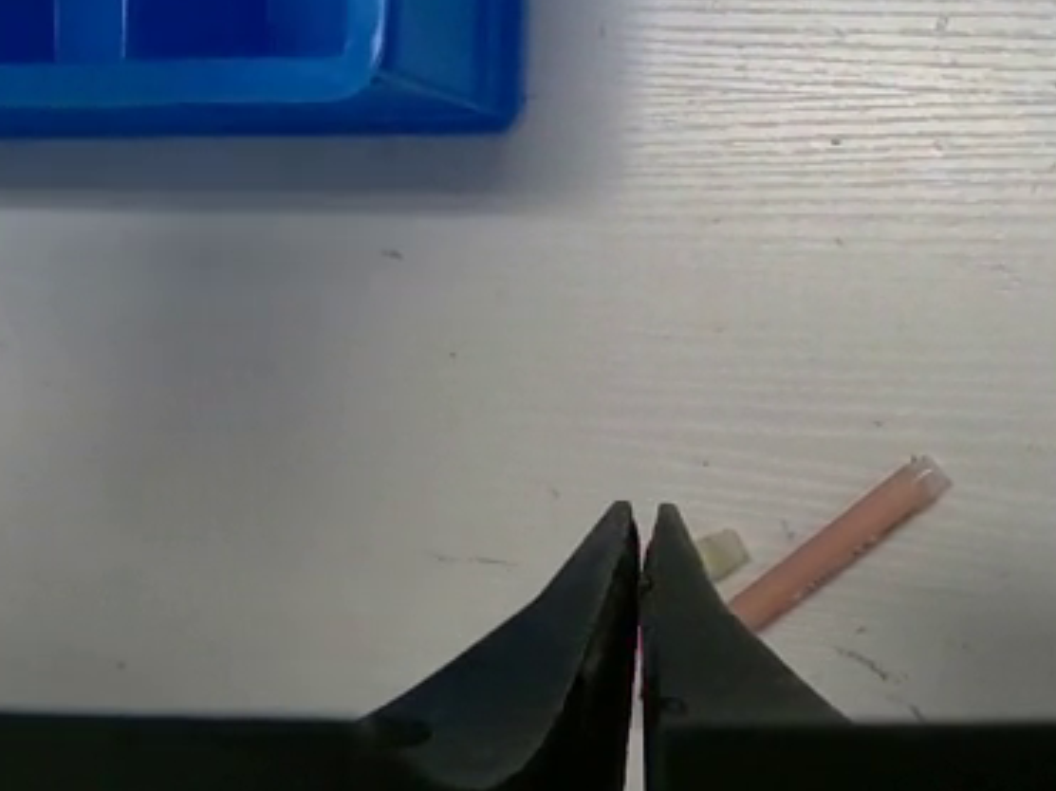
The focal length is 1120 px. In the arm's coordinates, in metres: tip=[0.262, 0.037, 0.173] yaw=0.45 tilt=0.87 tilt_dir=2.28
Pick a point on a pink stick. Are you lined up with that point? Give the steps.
Pink stick: at (838, 542)
Where the gripper would land if lowered straight down: (842, 435)
Offset right in the picture ≈ 0.000 m
Offset up in the picture ≈ -0.029 m
Picture right, in the arm's axes = (cos(yaw), sin(yaw)) = (cos(0.45), sin(0.45)) = (0.900, 0.435)
Picture up, in the arm's axes = (-sin(yaw), cos(yaw)) = (-0.435, 0.900)
Move = offset right × picture right + offset up × picture up = 0.000 × (0.900, 0.435) + (-0.029) × (-0.435, 0.900) = (0.013, -0.026) m
New position = tip + move = (0.262, 0.037) + (0.013, -0.026) = (0.275, 0.011) m
Distance to move = √(0.013² + (-0.026)²) = 0.029 m
Lined up (within 0.02 m)? 0.029 ≥ 0.02, so no
